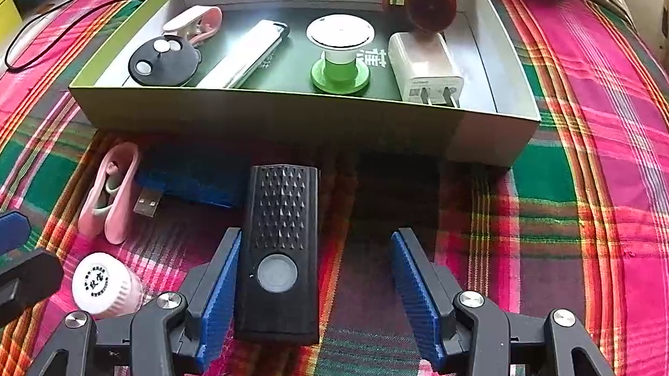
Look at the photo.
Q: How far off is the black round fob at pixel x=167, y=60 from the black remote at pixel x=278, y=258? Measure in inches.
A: 5.6 in
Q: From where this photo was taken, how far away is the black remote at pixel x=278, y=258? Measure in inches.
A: 4.0 in
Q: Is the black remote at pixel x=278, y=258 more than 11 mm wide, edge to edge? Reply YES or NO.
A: YES
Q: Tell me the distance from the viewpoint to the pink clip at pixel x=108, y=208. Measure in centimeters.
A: 12.8 cm
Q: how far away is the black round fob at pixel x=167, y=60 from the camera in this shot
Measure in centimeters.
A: 17.9 cm
